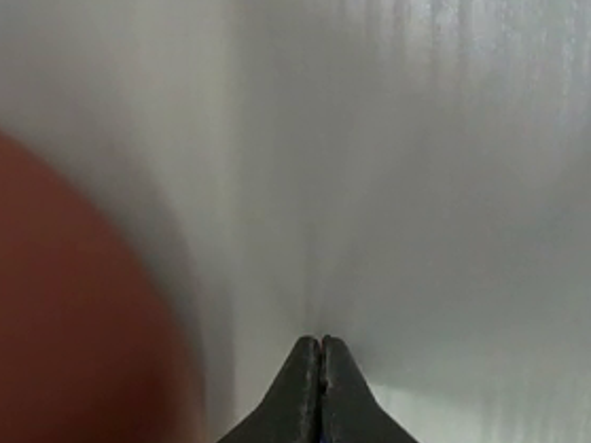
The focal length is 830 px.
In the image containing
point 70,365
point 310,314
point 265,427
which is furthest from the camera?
point 310,314

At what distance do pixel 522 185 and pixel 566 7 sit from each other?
0.03 meters

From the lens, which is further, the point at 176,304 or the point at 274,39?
the point at 176,304

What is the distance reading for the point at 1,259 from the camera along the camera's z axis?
0.425ft

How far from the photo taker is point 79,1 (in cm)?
14.6

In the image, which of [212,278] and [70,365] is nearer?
[70,365]

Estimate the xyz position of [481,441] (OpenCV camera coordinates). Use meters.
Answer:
(0.033, 0.039, 0.143)

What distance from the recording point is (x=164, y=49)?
14.3cm

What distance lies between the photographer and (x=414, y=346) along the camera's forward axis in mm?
142

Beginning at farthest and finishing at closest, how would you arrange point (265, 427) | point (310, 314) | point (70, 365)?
point (310, 314) > point (70, 365) > point (265, 427)

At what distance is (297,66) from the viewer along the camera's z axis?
13.3cm

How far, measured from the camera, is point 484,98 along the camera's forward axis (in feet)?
0.40

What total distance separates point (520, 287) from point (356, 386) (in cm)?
3.2

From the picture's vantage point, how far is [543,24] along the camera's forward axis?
0.12 m

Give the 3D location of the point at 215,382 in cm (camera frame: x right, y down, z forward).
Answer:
(-1.6, 3.2, 16.4)

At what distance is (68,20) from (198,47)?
2.6 centimetres

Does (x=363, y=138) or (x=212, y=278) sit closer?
(x=363, y=138)

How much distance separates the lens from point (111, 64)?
0.15 m

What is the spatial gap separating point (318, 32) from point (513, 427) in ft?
0.24

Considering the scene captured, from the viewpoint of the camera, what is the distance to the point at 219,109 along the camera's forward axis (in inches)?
5.59

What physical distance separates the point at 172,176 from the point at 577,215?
0.232 ft

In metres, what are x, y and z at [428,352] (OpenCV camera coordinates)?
(0.023, 0.023, 0.141)

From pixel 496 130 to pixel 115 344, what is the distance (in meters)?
0.07
